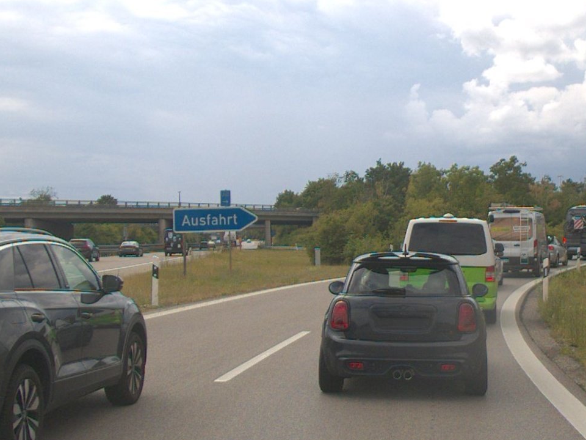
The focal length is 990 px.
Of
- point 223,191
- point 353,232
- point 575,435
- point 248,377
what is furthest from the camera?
point 353,232

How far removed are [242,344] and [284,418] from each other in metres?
6.22

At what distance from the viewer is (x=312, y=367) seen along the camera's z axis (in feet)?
40.1

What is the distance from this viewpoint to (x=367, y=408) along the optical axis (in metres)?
9.08

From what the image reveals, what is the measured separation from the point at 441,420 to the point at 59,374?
3.25 meters

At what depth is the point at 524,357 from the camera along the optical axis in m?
13.1

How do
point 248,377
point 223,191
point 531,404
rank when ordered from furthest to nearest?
1. point 223,191
2. point 248,377
3. point 531,404

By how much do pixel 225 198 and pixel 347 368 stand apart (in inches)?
1269

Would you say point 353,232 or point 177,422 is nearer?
point 177,422

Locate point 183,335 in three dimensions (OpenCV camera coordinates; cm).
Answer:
(-177, 178, 1622)

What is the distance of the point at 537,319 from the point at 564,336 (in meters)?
3.92

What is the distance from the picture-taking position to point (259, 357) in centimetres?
1315

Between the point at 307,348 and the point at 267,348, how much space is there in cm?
57

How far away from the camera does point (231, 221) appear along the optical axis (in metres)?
41.4

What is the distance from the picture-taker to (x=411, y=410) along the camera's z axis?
903 cm

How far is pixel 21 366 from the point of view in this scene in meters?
6.77

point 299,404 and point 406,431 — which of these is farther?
point 299,404

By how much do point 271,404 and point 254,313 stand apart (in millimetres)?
11240

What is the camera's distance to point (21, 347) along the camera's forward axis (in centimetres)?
679

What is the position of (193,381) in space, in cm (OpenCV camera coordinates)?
(-110, 171, 1109)

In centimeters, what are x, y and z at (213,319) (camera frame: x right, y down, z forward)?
(-152, 182, 1918)

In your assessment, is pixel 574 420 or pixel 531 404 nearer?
pixel 574 420

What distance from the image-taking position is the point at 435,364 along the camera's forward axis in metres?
9.50
